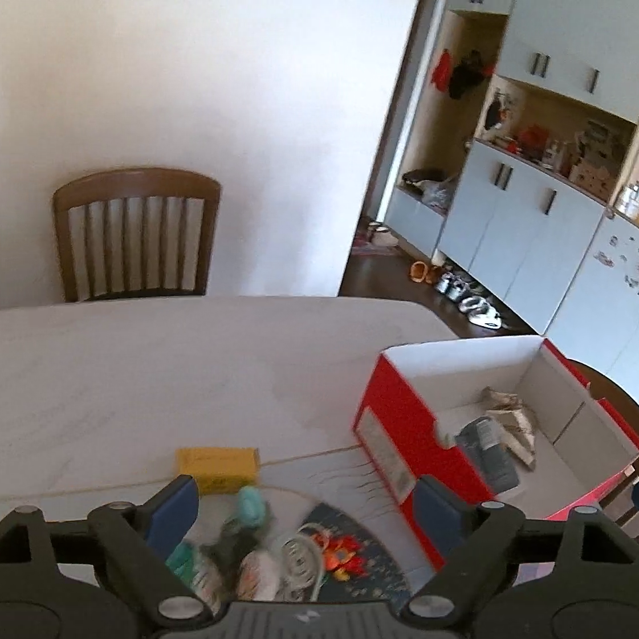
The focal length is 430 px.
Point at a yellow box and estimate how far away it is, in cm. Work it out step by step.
Location: (218, 462)
Opposite edges: (176, 472), (259, 470)
Size in the image = √((259 - 176)² + (472 - 470)²) = 83 px
True size ≈ 7.3 cm
Depth = focal length · true size / size in the image = 430 · 7.3 / 83 = 37.8 cm
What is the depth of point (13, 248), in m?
0.976
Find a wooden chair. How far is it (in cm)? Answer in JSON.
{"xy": [135, 233], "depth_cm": 107.7}
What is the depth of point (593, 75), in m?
1.349
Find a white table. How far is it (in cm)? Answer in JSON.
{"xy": [84, 375], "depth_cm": 44.3}
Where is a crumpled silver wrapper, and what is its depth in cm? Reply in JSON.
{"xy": [511, 412], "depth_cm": 47.8}
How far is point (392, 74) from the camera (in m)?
1.067
